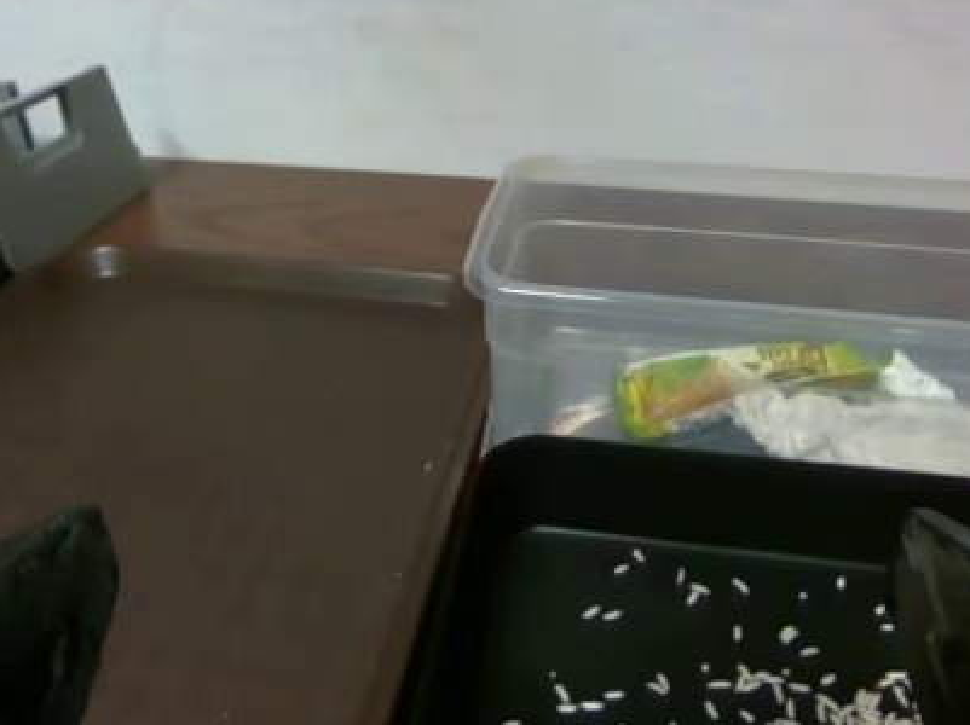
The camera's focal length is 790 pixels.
Query: What is the distance that the fingertips are from the brown tray at (233,397)?
Result: roughly 12.8 inches
